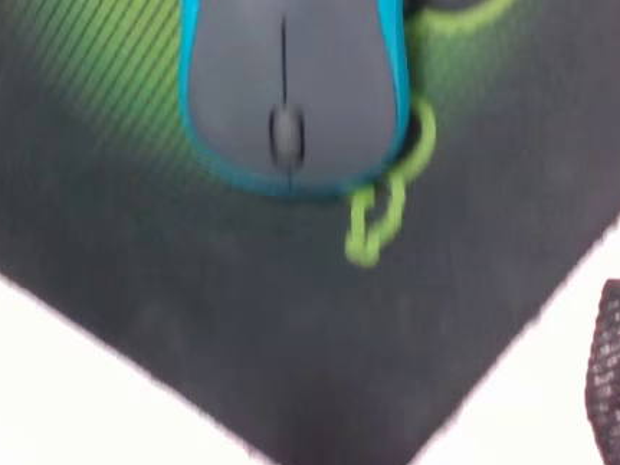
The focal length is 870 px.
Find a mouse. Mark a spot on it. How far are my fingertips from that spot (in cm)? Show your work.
Where the fingertips would meet: at (240, 345), depth ≈ 12.0 cm
Mouse: at (292, 19), depth ≈ 21.0 cm
Ahead = object depth - fingertip depth = 21.0 - 12.0 = 9.0 cm
Right of the fingertips ≈ 1.4 cm
Down from the fingertips ≈ -5.6 cm
Total distance = √(ahead² + right² + down²) = √(9.0² + 1.4² + (-5.6)²) = 10.7 cm
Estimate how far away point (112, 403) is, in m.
0.28
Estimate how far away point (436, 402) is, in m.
0.26
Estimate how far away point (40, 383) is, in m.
0.28
